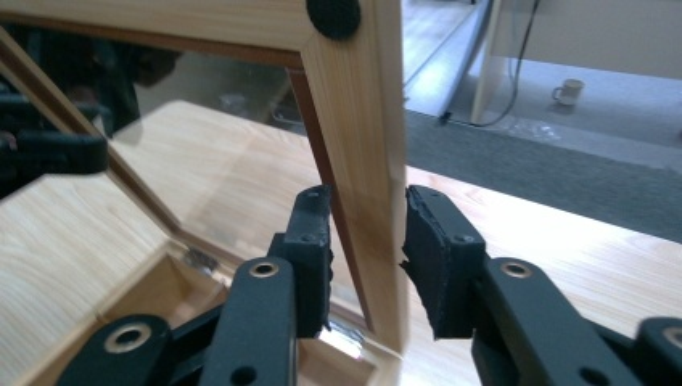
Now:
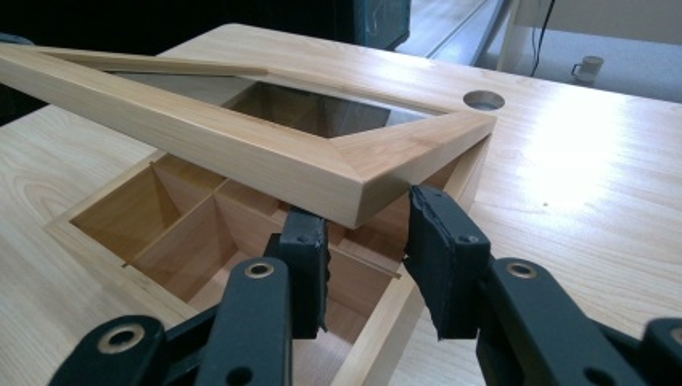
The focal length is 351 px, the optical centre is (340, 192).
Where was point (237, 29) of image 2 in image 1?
[182, 110]
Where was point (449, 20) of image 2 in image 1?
[431, 38]
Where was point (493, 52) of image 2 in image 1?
[473, 74]
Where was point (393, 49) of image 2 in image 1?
hidden
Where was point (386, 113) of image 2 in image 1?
hidden
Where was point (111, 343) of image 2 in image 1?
on the gripper
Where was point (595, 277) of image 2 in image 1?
out of view
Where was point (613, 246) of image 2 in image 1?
out of view
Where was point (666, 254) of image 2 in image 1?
out of view
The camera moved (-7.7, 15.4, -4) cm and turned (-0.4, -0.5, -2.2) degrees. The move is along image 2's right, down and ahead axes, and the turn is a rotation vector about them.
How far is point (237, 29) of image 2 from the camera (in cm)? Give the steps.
In image 1: (182, 110)
Lens distortion: small
Corrected for the turn = (182, 110) rotated by (0.4, 0.5, 2.2) degrees = (189, 102)
Parallax in y = 102 - 29 = 73 px
Pixels from centre = 102 - 192 = -90 px
Depth = (focal length · move down - pixels from centre · move ahead) / parallax = (351 · 15.4 - (-90) · (-4)) / 73 = (5405.4 - 360) / 73 = 5045.4 / 73 = 69.1 cm
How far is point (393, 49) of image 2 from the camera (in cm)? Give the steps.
In image 1: hidden, so can't triangulate
Estimated depth ≈ 204.1 cm
